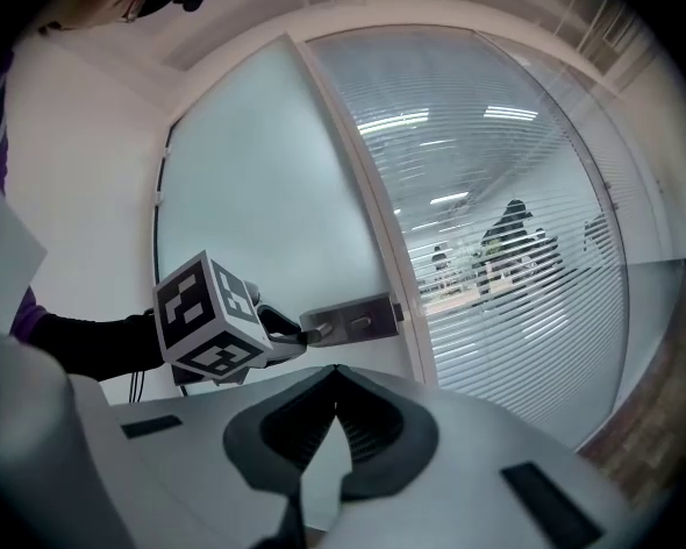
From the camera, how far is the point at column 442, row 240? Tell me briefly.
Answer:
About 370 mm from the camera.
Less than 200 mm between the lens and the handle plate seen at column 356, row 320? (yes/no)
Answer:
No
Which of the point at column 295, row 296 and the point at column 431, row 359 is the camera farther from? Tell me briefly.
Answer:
That's the point at column 295, row 296.
